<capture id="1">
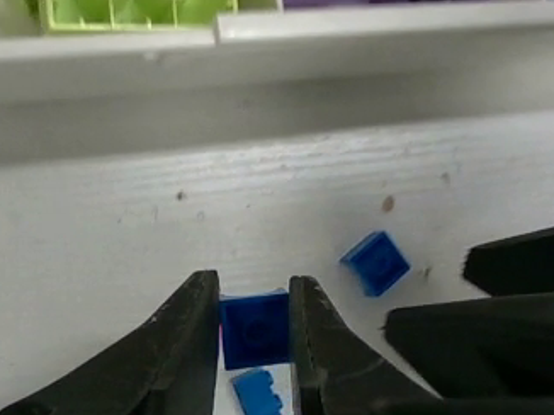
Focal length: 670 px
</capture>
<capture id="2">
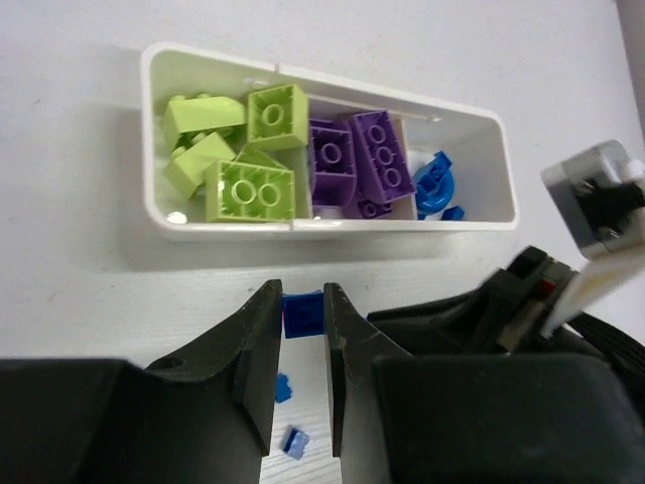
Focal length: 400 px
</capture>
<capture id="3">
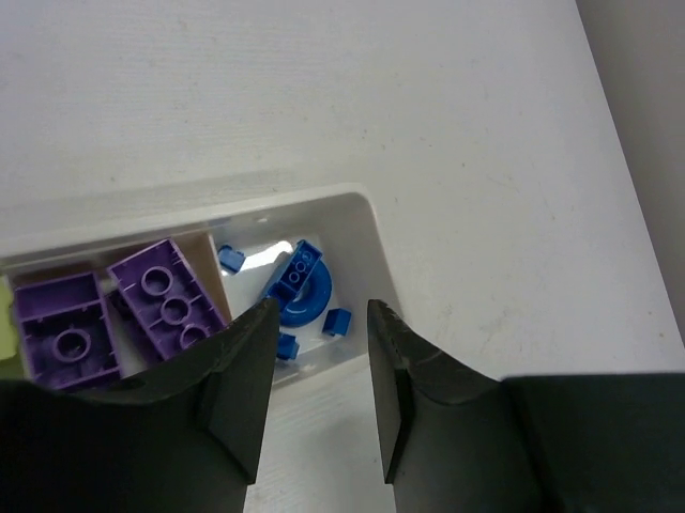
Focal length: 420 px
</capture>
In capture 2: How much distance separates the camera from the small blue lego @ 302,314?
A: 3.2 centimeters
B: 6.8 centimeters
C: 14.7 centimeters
C
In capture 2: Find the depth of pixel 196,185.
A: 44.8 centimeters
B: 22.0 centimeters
B
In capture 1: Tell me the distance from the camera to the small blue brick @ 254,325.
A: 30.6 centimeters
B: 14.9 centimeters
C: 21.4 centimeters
B
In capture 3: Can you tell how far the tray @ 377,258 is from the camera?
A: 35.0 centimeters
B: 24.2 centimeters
B
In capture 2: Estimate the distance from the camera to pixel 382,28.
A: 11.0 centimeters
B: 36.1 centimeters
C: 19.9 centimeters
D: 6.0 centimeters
B
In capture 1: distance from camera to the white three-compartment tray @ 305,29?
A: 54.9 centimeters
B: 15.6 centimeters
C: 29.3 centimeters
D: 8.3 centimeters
B
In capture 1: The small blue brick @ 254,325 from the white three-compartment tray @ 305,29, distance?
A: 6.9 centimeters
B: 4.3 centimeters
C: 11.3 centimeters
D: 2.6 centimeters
A
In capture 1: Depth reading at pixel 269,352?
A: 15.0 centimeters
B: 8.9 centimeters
A
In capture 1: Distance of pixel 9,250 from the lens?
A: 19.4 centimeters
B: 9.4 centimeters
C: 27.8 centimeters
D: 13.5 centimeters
A
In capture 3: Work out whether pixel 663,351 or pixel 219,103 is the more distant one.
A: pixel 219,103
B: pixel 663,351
B
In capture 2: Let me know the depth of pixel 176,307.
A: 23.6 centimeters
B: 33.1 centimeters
A
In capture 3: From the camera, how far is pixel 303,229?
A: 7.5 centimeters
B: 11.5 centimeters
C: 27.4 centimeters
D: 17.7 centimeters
C
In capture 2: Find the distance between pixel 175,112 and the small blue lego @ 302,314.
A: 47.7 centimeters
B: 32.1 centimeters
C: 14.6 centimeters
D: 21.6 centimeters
C
